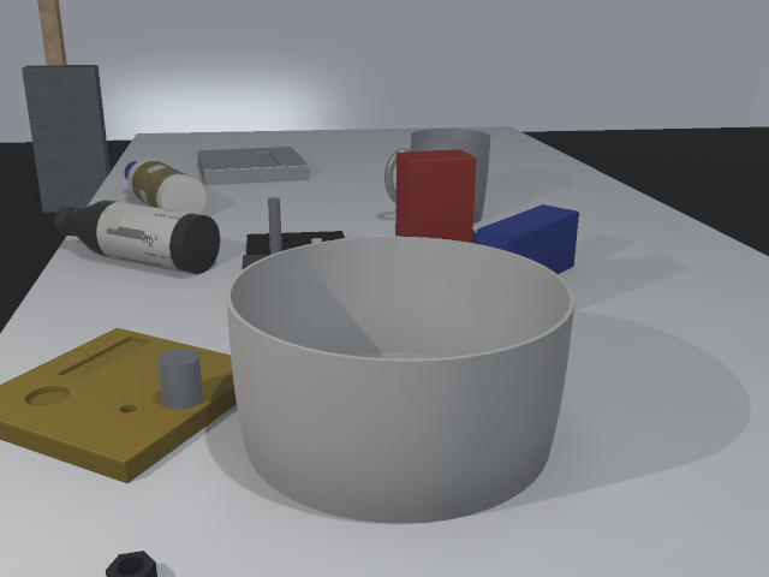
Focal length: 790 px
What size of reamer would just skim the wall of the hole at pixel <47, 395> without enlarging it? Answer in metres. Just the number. 0.027
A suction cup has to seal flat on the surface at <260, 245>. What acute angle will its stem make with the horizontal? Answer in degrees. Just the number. 89
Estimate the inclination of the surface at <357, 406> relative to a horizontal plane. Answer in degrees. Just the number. 89
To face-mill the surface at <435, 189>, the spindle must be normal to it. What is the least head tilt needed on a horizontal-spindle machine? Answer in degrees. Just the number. 0
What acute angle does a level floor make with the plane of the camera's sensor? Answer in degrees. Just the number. 69
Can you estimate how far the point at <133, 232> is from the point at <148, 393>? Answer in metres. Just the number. 0.289
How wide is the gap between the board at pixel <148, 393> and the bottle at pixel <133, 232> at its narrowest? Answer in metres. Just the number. 0.142
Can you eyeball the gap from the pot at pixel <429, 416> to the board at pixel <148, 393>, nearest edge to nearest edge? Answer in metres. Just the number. 0.012
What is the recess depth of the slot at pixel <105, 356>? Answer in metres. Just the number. 0.003
